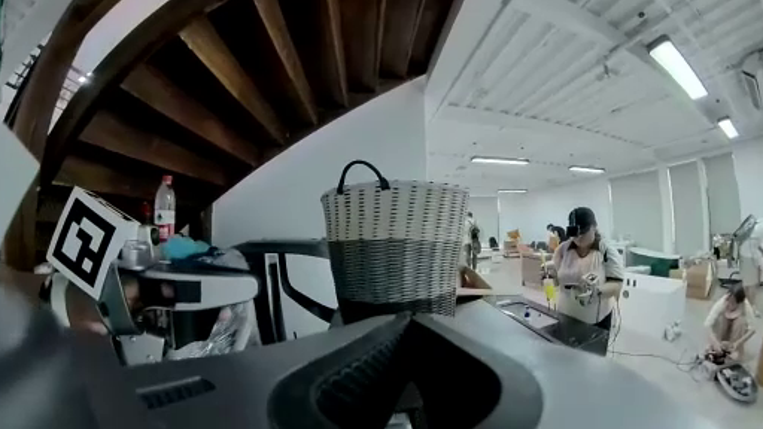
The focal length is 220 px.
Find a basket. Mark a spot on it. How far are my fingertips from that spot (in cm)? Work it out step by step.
Where the fingertips would meet: pixel (401, 312), depth ≈ 10.7 cm
Basket: pixel (395, 237), depth ≈ 50.6 cm
Forward = object depth − fingertip depth = 50.6 − 10.7 = 39.9 cm
Right of the fingertips ≈ -3.8 cm
Down from the fingertips ≈ 1.7 cm
Straight-line distance = √(forward² + right² + down²) = √(39.9² + (-3.8)² + 1.7²) = 40.1 cm
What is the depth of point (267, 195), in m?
1.548
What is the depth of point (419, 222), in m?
0.516
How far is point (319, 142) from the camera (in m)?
1.650
